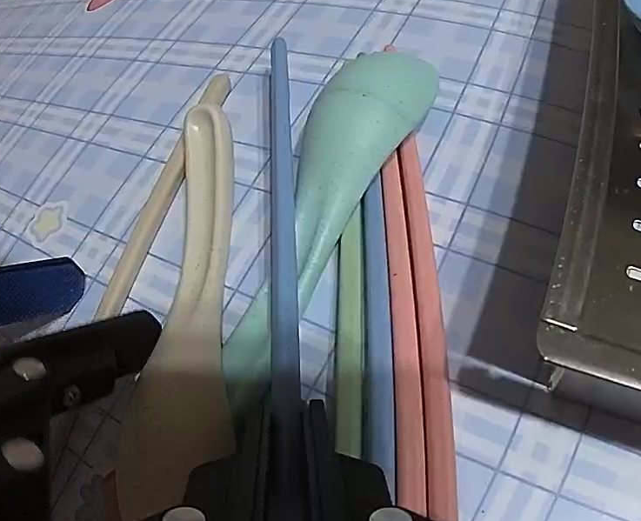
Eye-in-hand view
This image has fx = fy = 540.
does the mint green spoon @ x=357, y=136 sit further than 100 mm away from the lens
Yes
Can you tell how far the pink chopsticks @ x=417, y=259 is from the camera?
139 mm
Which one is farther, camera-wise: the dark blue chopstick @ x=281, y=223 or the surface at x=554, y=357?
The dark blue chopstick @ x=281, y=223
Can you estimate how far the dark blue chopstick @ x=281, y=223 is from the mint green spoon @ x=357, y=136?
33 mm
